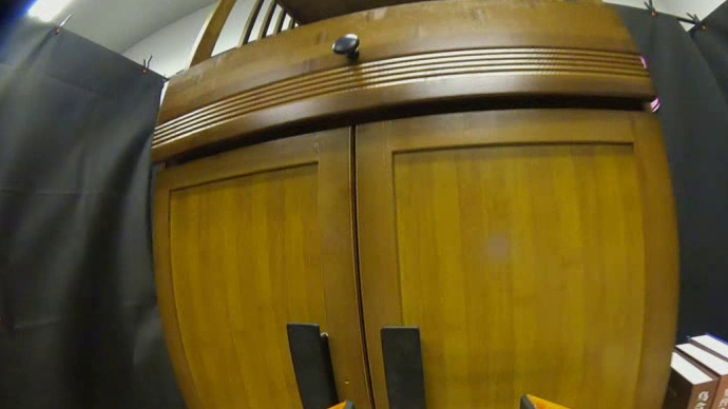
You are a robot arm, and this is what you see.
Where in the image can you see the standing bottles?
I don't see any standing bottles in this image.
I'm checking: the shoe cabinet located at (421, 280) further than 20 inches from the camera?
No.
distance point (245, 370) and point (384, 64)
15.4 inches.
